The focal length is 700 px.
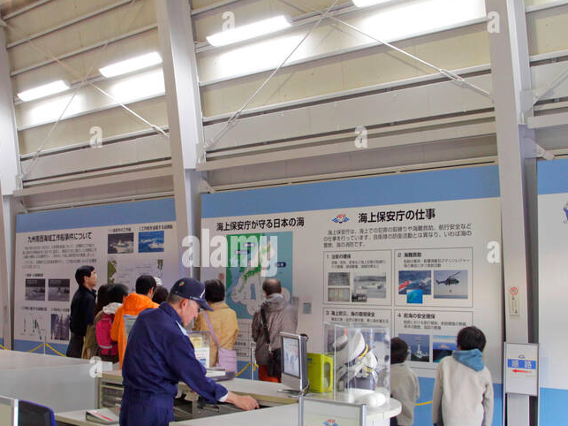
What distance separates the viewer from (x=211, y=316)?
228 inches

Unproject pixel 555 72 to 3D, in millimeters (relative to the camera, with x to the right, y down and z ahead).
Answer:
(2288, -1170, 6298)

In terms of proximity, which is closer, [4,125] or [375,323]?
[375,323]

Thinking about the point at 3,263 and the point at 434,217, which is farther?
the point at 3,263

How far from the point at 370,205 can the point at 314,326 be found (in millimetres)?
1368

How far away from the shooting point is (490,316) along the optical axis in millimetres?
6113

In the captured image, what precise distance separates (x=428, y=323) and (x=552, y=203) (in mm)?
1470

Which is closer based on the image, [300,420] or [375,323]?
[300,420]

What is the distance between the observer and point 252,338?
7.46m

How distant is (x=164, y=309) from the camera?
3497 mm

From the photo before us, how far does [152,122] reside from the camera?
9.12 meters

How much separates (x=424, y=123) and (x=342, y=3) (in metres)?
1.54

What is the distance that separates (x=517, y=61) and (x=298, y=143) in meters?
2.44

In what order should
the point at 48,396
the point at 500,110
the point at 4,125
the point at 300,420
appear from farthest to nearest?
the point at 4,125
the point at 500,110
the point at 48,396
the point at 300,420

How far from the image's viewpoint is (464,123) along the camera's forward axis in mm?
6730

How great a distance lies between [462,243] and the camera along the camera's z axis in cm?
635

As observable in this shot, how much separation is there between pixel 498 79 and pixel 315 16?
89.6 inches

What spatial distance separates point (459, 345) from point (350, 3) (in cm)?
410

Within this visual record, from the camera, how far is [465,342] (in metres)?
4.50

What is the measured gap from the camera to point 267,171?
802 centimetres

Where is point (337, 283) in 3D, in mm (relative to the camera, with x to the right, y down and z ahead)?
(540, 720, 7072)

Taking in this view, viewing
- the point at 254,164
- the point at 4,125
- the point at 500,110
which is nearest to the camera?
the point at 500,110

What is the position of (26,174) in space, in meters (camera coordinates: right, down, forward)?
(-3.99, -0.59, 10.65)
